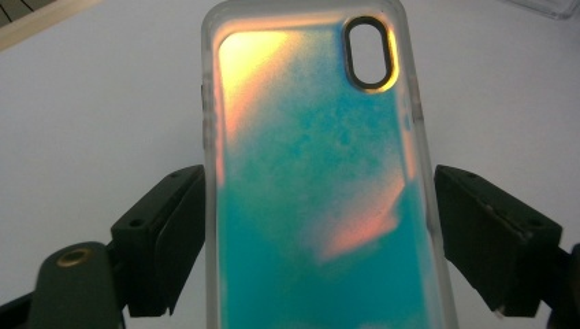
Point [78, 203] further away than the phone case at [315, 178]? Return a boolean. True
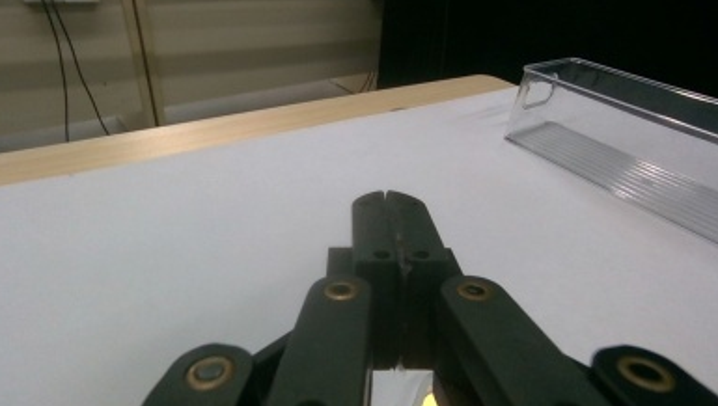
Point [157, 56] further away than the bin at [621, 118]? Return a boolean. True
